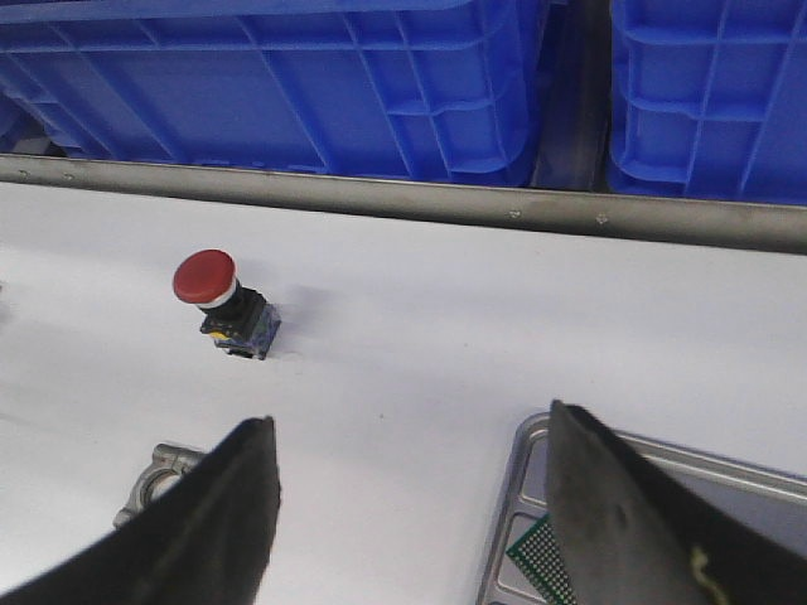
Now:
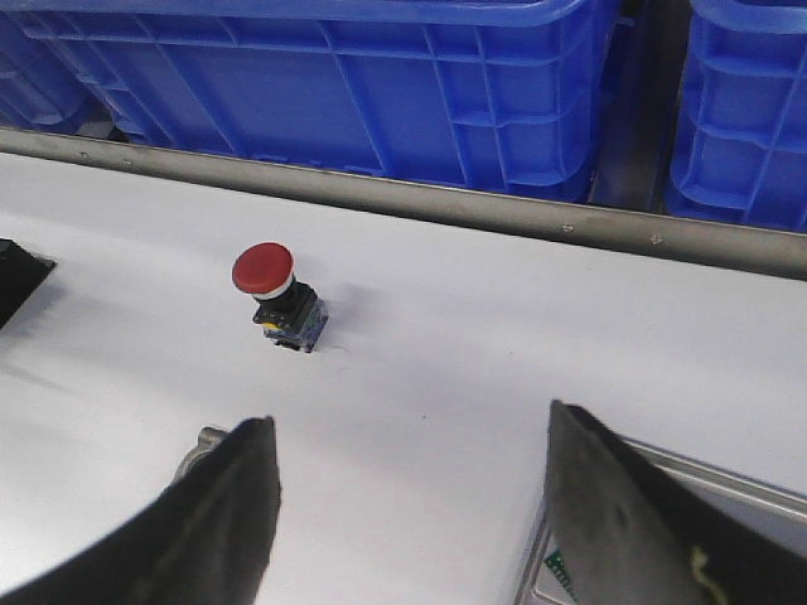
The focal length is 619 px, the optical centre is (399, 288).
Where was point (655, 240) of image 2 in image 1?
[601, 219]
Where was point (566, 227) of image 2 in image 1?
[513, 213]
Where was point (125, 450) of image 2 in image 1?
[76, 475]
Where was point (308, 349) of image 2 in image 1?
[261, 356]
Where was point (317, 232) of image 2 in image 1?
[264, 235]
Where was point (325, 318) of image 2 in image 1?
[277, 323]
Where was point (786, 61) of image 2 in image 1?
[706, 27]
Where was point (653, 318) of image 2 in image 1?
[603, 297]
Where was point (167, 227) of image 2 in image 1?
[110, 241]
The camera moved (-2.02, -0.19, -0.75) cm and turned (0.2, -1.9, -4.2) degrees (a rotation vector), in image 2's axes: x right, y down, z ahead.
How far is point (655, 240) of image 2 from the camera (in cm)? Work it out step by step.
In image 1: (601, 219)
Lens distortion: small
Without the rotation = (601, 219) rotated by (-0.2, 1.9, 4.2) degrees = (628, 236)
Parallax in x = 628 - 655 = -27 px
Pixels from centre = 628 - 399 = 229 px
Depth = (focal length * move right - pixels from centre * move ahead) / parallax = (619 * (-2.02) - 229 * (-0.75)) / (-27) = (-1250.38 - (-171.75)) / (-27) = -1078.63 / (-27) = 39.9 cm
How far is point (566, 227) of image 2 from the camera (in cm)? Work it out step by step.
In image 1: (513, 213)
Lens distortion: small
Without the rotation = (513, 213) rotated by (-0.2, 1.9, 4.2) degrees = (539, 224)
Parallax in x = 539 - 566 = -27 px
Pixels from centre = 539 - 399 = 140 px
Depth = (focal length * move right - pixels from centre * move ahead) / parallax = (619 * (-2.02) - 140 * (-0.75)) / (-27) = (-1250.38 - (-105)) / (-27) = -1145.38 / (-27) = 42.4 cm
